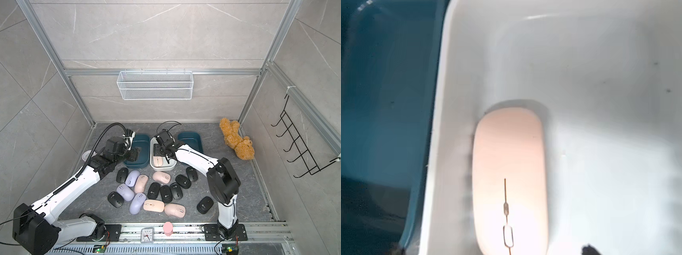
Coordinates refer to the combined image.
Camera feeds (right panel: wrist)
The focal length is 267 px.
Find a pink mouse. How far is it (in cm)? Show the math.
Position in the image: (511, 185)
Edges: (472, 189), (547, 186)
Span in pixels = √((547 − 472)² + (189 − 186)²) = 75 px
Real span ≈ 5.3 cm
Distance from the camera = focal length × real span ÷ span in pixels = 267 × 5.3 ÷ 75 = 18.9 cm
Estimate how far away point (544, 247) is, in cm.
17.7
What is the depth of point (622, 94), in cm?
19.1
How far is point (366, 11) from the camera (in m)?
0.28
